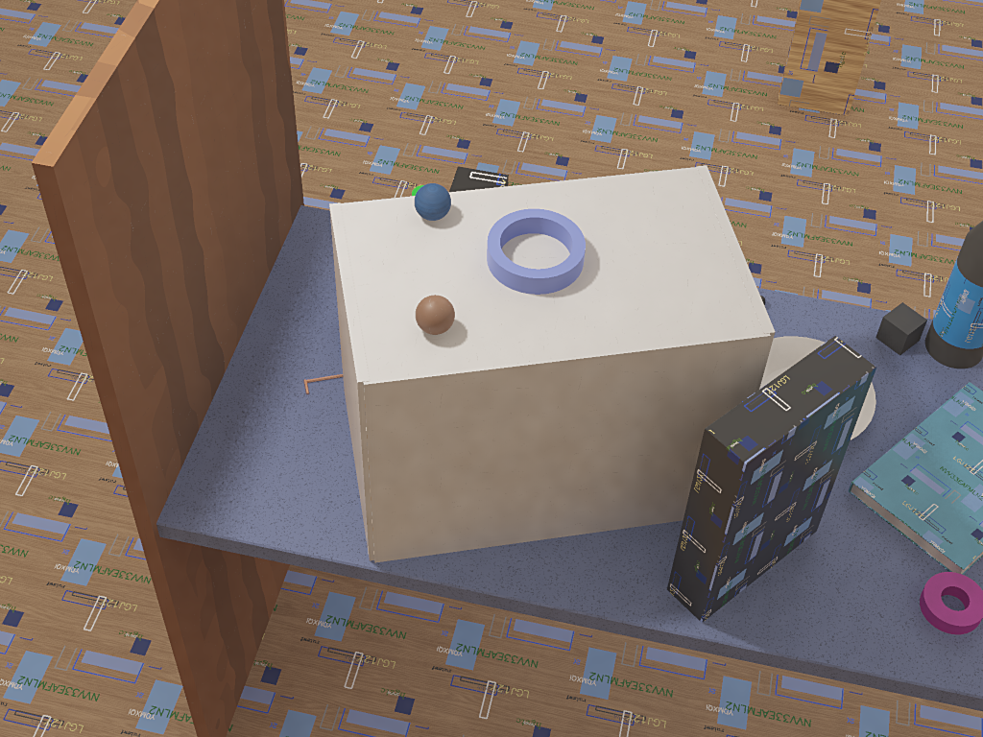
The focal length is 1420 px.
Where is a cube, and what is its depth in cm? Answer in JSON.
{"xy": [901, 328], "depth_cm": 182.9}
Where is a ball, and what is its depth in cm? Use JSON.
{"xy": [435, 315], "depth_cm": 139.7}
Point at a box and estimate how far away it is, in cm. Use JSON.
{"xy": [767, 476], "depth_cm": 142.5}
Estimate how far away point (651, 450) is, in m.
1.555
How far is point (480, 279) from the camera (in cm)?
147.7
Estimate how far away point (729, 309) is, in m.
1.460
